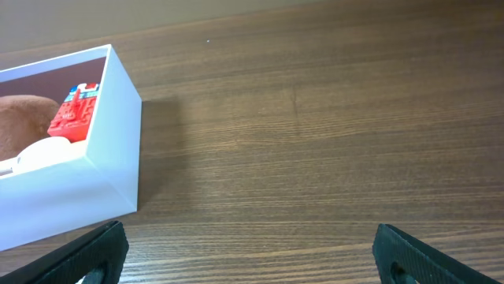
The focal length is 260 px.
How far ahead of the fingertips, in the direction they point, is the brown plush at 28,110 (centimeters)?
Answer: 18.2 centimeters.
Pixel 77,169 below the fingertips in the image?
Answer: No.
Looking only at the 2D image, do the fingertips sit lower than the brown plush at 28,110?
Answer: Yes.
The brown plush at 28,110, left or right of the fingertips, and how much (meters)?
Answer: Left: 0.234 meters.
